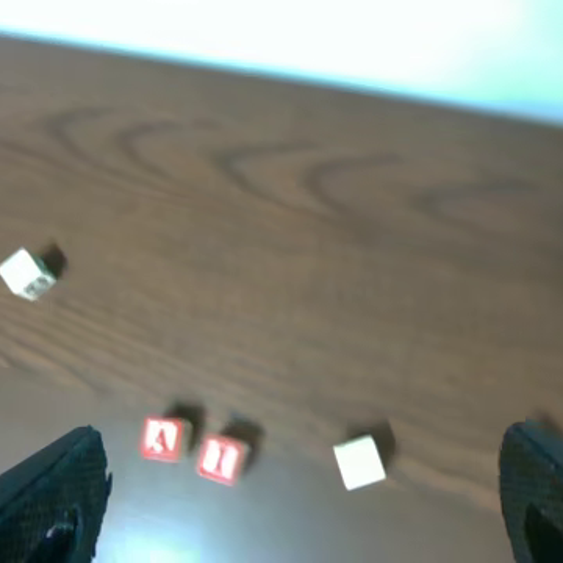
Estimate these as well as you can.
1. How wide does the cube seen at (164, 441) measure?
3.6 centimeters
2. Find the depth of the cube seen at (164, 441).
40.2 centimeters
